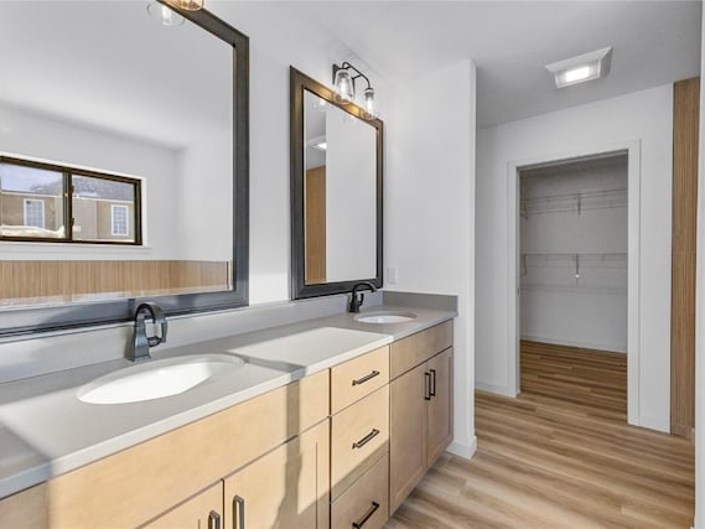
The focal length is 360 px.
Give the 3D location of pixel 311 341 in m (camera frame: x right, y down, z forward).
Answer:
(-0.16, 0.31, 1.44)

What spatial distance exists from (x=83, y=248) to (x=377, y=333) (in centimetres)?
108

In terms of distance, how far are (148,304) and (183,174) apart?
0.53m

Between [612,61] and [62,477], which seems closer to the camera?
[62,477]

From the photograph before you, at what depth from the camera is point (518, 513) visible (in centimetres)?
167

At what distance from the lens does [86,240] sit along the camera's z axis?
1.12 metres

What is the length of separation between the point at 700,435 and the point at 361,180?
204cm

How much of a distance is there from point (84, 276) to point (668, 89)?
350 cm

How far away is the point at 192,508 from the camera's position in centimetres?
82

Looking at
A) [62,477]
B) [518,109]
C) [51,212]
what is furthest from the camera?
[518,109]

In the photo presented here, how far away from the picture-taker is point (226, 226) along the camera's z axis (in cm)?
152

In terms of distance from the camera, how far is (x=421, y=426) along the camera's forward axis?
1.82 metres

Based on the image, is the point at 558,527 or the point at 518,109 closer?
the point at 558,527

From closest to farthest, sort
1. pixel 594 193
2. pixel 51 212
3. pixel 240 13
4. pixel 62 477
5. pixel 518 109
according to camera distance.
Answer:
pixel 62 477
pixel 51 212
pixel 240 13
pixel 518 109
pixel 594 193

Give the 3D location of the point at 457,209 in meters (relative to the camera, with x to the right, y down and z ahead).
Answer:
(0.66, -0.34, 2.23)

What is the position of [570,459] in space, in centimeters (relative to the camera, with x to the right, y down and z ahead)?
(129, 115, 211)

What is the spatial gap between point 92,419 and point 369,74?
2.30 m

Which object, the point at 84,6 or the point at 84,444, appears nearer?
the point at 84,444

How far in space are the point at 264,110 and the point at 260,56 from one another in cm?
24

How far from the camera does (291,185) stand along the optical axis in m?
1.82

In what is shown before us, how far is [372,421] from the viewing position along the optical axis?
1.43 metres

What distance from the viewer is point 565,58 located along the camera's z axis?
216 centimetres

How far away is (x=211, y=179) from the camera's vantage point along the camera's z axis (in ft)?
4.85
